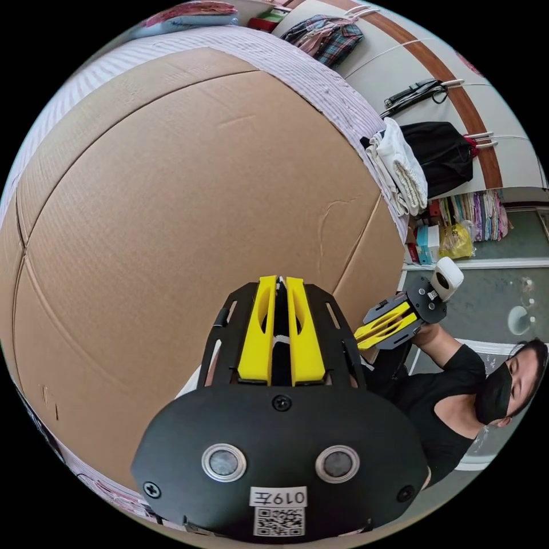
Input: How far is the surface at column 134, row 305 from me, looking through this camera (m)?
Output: 0.196 m
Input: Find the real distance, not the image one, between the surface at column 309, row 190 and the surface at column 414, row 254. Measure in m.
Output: 3.006 m
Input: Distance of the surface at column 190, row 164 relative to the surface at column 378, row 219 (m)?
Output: 0.602 m
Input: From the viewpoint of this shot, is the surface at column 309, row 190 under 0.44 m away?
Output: yes
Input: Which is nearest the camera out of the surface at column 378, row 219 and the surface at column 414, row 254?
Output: the surface at column 378, row 219
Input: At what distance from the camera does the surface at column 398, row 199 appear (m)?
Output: 0.596 m
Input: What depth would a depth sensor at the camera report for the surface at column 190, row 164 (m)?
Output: 0.237 m
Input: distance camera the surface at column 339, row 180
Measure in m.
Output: 0.406 m
